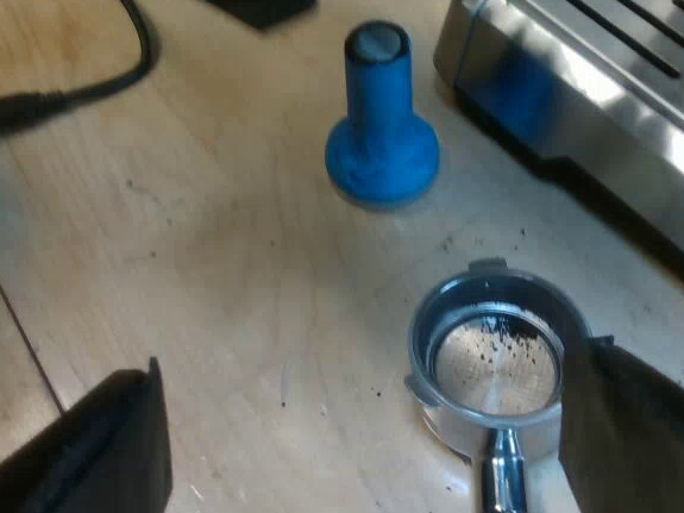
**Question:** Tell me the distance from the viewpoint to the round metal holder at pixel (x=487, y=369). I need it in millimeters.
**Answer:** Approx. 265 mm

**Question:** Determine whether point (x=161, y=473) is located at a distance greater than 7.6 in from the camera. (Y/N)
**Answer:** N

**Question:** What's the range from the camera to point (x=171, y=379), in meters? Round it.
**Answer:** Approx. 0.28 m

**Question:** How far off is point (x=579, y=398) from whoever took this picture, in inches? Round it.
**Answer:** Approx. 4 in

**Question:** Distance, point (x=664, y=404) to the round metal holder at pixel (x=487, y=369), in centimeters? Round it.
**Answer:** Approx. 18 cm

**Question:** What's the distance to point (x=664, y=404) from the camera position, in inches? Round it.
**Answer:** Approx. 3 in

